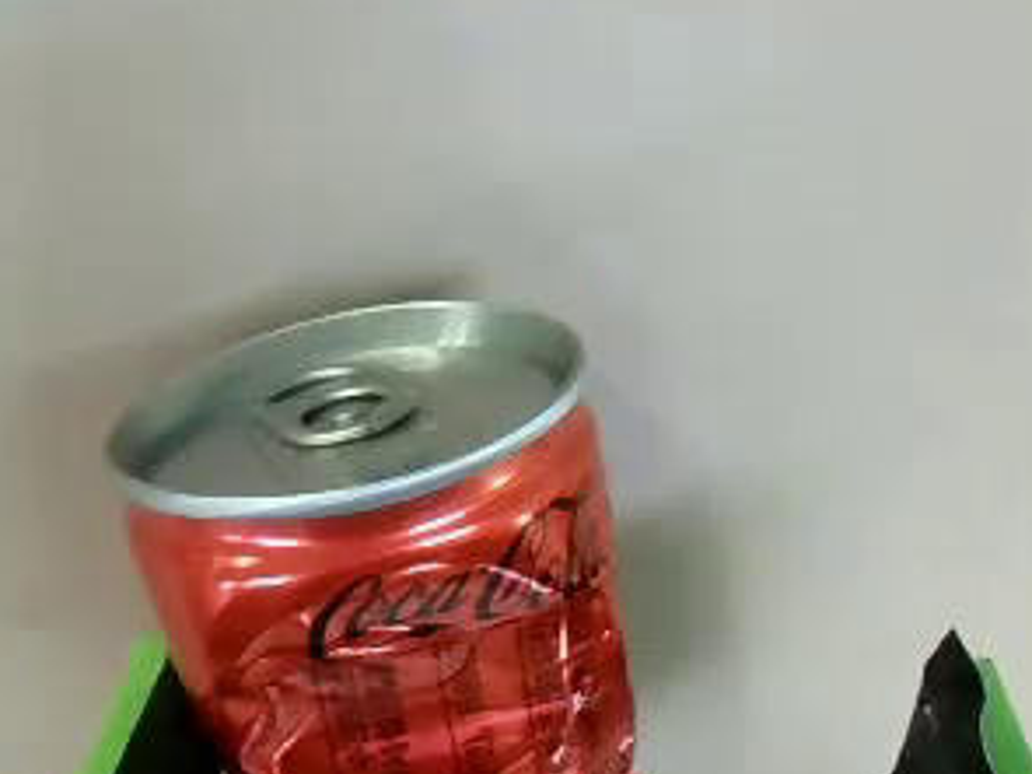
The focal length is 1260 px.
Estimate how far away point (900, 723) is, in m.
0.183
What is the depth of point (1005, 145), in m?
0.162
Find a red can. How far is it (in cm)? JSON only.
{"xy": [369, 492], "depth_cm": 10.7}
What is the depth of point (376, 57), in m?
0.138
